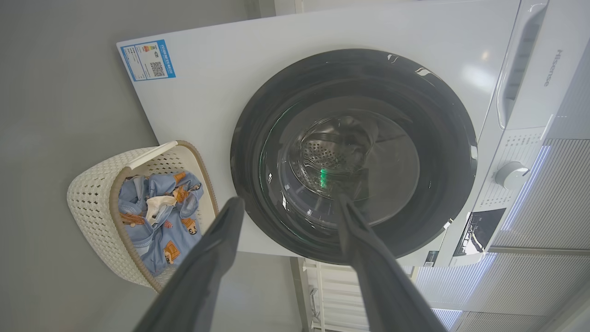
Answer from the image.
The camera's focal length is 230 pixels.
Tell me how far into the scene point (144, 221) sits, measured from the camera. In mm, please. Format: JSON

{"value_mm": 410}

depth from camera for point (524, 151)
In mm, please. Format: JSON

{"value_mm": 391}

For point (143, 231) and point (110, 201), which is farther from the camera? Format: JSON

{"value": "point (143, 231)"}

